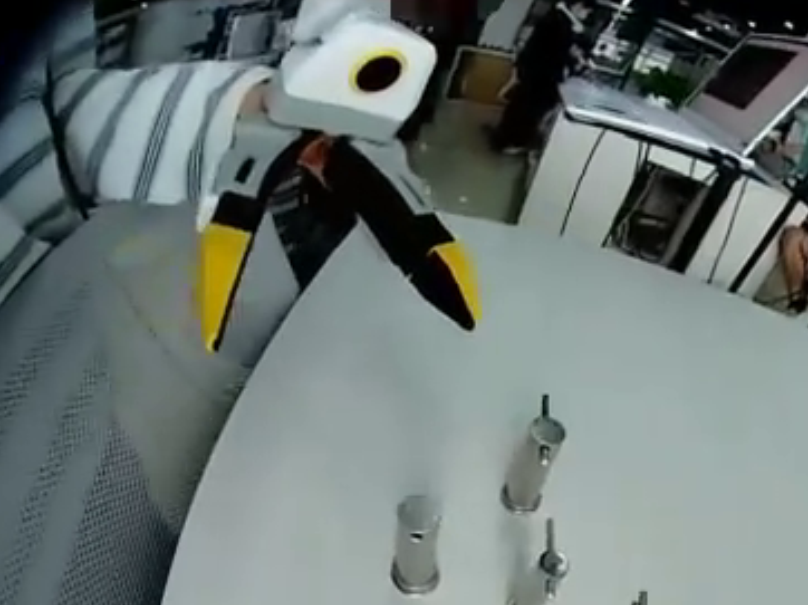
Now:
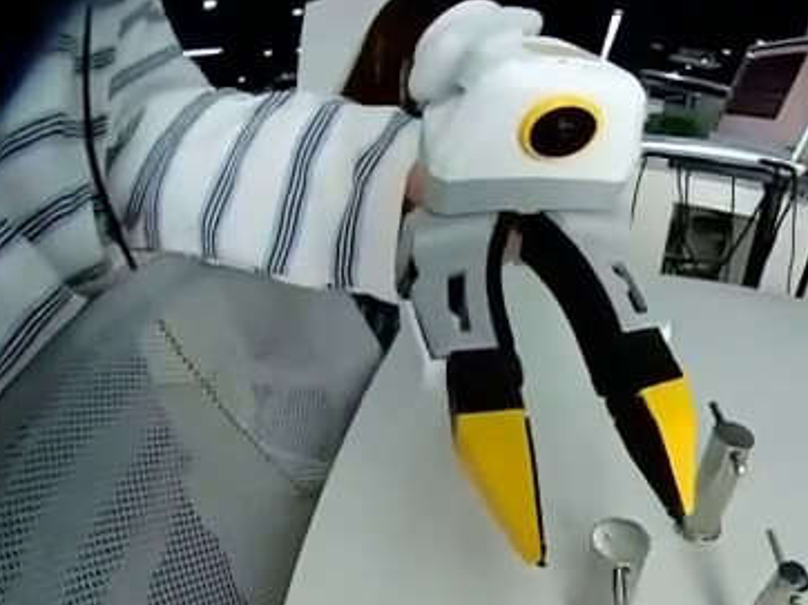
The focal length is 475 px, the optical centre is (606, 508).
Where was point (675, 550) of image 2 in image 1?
[493, 517]
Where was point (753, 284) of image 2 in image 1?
[681, 263]
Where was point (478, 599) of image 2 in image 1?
[328, 535]
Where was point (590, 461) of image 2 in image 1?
[445, 425]
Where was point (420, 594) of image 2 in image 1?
[285, 526]
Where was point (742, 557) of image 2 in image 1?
[552, 530]
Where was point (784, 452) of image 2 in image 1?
[628, 440]
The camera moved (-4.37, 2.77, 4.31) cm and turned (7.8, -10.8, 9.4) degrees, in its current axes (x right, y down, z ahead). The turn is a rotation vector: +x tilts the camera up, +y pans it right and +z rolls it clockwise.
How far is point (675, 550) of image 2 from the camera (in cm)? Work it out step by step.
Same point in image 1: (493, 517)
Lens distortion: small
Corrected for the turn = (493, 517) rotated by (-7.8, 10.8, -9.4) degrees = (592, 592)
Parallax in x = 592 − 675 = -83 px
Pixels from centre = 592 − 606 = -14 px
Depth = (focal length × move right − pixels from centre × move ahead) ÷ parallax = (475 × (-4.37) − (-14) × 4.31) ÷ (-83) = (-2075.75 − (-60.34)) ÷ (-83) = -2015.41 ÷ (-83) = 24.3 cm
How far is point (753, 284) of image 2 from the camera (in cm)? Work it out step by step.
Same point in image 1: (681, 263)
Lens distortion: too large to triangulate
Depth by eye ≈ 79.2 cm
